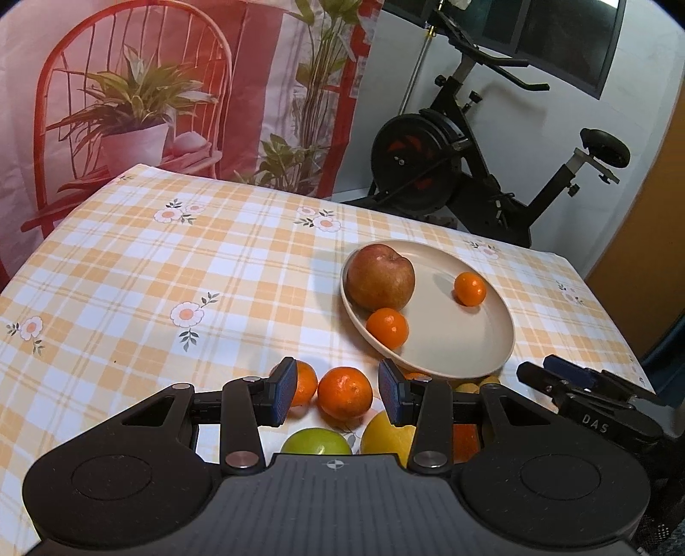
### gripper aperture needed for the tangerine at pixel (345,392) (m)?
0.038 m

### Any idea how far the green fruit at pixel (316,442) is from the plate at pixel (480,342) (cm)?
22.0 cm

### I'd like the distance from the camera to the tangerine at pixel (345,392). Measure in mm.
210 mm

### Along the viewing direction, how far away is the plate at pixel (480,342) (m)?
0.312 m

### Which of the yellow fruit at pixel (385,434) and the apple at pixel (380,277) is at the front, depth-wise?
the yellow fruit

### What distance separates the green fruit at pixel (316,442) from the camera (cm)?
16.8 cm

